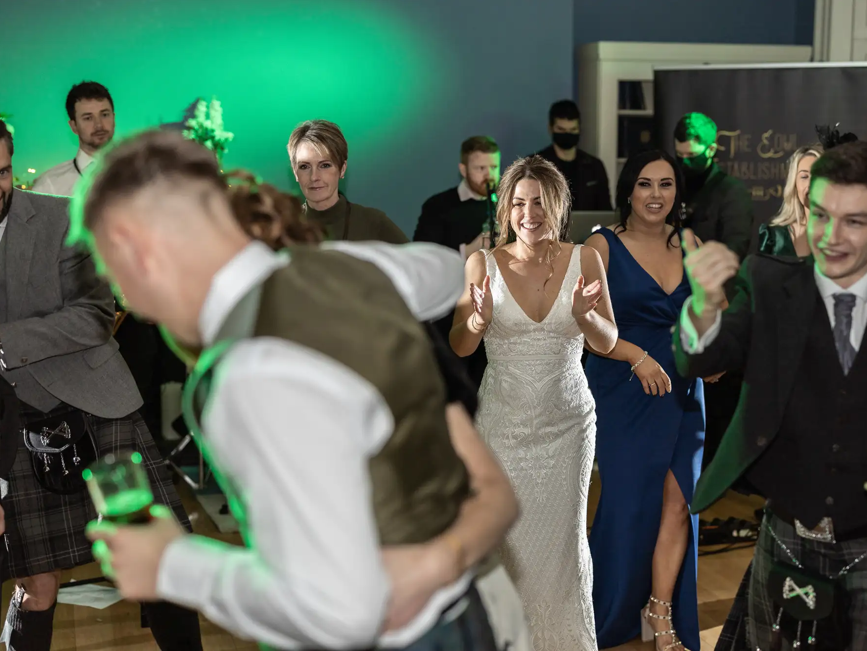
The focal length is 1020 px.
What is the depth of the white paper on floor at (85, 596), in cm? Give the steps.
Opposite edges: (59, 589), (121, 599)
Actual span ≈ 27.3 cm
Span in pixels = √((121 − 59)² + (599 − 589)²) = 63 px
Depth = focal length × actual span ÷ span in pixels = 1020 × 27.3 ÷ 63 = 442.0 cm
